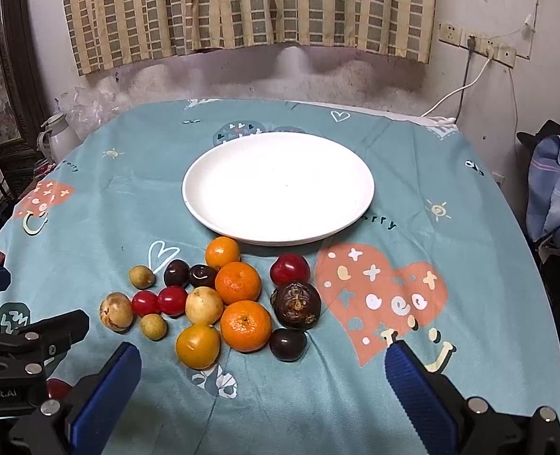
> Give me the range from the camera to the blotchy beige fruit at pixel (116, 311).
approximately 9.7 inches
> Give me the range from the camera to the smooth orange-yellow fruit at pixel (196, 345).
approximately 8.7 inches
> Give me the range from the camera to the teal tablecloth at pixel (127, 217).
approximately 15.1 inches
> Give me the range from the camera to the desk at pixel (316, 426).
approximately 7.7 inches
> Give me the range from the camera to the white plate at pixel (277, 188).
approximately 16.3 inches
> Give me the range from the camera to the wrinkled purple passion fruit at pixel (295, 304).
approximately 10.0 inches
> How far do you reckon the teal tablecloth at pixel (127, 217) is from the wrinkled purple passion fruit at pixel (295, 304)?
approximately 11.1 inches
